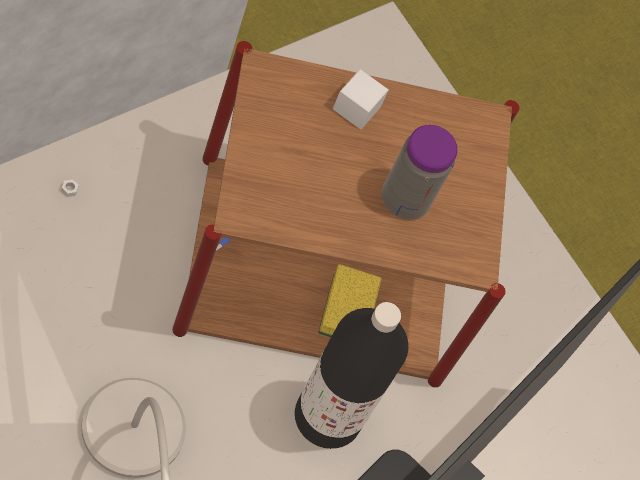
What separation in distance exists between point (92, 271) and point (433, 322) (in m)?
0.449

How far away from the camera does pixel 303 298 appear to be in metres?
2.287

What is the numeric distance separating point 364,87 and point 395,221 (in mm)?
164

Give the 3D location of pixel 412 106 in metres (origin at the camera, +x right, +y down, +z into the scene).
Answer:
(0.112, -0.162, 2.135)

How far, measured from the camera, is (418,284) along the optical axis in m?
2.332

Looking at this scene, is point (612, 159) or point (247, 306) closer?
point (247, 306)

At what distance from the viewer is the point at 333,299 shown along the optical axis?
2261 millimetres

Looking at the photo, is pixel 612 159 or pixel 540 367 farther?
pixel 612 159

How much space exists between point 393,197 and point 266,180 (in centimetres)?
14.9

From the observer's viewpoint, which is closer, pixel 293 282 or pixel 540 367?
pixel 540 367

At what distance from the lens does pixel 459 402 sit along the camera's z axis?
2.276 meters

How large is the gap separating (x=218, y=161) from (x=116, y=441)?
1.398 ft

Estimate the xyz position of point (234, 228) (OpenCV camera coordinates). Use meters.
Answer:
(-0.097, -0.013, 2.008)

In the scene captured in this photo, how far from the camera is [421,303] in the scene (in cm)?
232.0

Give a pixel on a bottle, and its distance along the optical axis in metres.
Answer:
(352, 375), 2.014 metres

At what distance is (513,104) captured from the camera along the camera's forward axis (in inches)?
85.36

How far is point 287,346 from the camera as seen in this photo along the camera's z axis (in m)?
2.251

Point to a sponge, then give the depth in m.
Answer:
(348, 296), 2.268 m

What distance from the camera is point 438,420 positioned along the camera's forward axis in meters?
2.258
